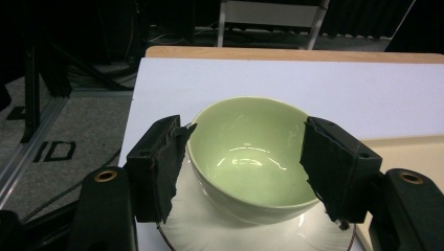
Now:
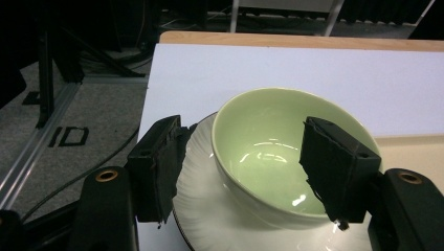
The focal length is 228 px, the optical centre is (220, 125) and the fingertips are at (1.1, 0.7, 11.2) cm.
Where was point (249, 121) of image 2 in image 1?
[224, 128]
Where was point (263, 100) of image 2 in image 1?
[236, 108]
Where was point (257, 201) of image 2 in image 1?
[233, 200]
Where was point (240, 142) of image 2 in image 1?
[216, 148]
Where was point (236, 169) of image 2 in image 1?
[212, 173]
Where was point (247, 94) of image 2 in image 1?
[222, 102]
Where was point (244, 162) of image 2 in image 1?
[220, 166]
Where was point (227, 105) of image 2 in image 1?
[203, 112]
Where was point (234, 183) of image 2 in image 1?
[210, 185]
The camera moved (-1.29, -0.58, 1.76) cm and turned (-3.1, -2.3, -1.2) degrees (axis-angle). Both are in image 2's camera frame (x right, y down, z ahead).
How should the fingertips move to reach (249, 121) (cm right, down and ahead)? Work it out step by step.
Same point in image 1: (224, 128)
Lens distortion: small
Without the rotation = (224, 128) rotated by (3.1, 2.3, 1.2) degrees = (233, 116)
Parallax in x = 233 - 249 = -16 px
Pixels from centre = 233 - 220 = 13 px
Depth = (focal length · move right - pixels from centre · move ahead) / parallax = (228 · (-1.29) - 13 · 1.76) / (-16) = (-294.12 - 22.88) / (-16) = -317 / (-16) = 19.8 cm
Right of the camera = (x - centre x) · depth / focal length = (249 - 220) · 19.8 / 228 = 2.5 cm
Down from the camera = (y - centre y) · depth / focal length = (121 - 125) · 19.8 / 228 = -0.3 cm
Offset = (right, down, depth) - fingertips = (2.5, -0.3, 19.8) - (1.1, 0.7, 11.2) = (1.4, -1.0, 8.6) cm
Would closing now pinch that exact spot? no
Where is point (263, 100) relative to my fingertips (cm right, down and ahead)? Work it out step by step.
Same point in image 1: (236, 108)
Lens distortion: small
Without the rotation = (236, 108) rotated by (3.1, 2.3, 1.2) degrees = (246, 96)
Parallax in x = 246 - 263 = -17 px
Pixels from centre = 246 - 220 = 26 px
Depth = (focal length · move right - pixels from centre · move ahead) / parallax = (228 · (-1.29) - 26 · 1.76) / (-17) = (-294.12 - 45.76) / (-17) = -339.88 / (-17) = 20.0 cm
Right of the camera = (x - centre x) · depth / focal length = (263 - 220) · 20.0 / 228 = 3.8 cm
Down from the camera = (y - centre y) · depth / focal length = (100 - 125) · 20.0 / 228 = -2.2 cm
Offset = (right, down, depth) - fingertips = (3.8, -2.2, 20.0) - (1.1, 0.7, 11.2) = (2.7, -2.9, 8.8) cm
Would closing now pinch that exact spot? no
